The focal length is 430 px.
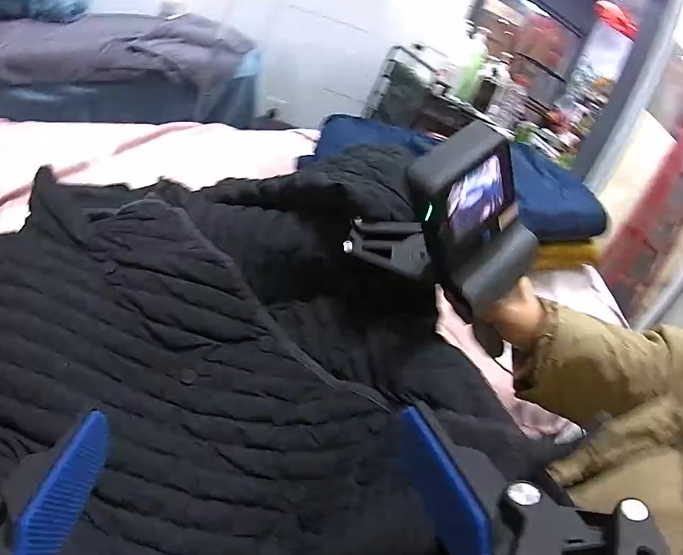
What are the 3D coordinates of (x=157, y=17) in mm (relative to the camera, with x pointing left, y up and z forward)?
(637, 997, 1295)

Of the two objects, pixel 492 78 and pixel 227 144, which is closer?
pixel 227 144

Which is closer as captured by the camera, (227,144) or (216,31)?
(227,144)

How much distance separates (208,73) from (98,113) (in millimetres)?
300

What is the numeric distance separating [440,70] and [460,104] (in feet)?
0.397

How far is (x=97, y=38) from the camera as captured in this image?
88.9cm

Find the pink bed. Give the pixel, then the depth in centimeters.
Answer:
[88, 141], 53.5 centimeters

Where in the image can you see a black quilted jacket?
(186, 352)

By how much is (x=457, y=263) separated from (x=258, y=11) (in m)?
1.540

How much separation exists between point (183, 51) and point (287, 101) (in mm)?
742

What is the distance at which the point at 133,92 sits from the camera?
0.902 m

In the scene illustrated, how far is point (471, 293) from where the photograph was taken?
0.875 ft

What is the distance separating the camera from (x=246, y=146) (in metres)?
0.698

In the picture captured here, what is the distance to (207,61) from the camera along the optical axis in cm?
93.5

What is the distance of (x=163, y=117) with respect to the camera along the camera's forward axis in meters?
0.976

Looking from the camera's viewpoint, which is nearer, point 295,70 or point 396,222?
point 396,222

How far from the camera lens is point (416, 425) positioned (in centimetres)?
10.6

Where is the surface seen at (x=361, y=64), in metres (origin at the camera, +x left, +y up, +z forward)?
(-0.108, 0.839, 1.559)

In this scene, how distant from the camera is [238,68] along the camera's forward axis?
101.9 centimetres
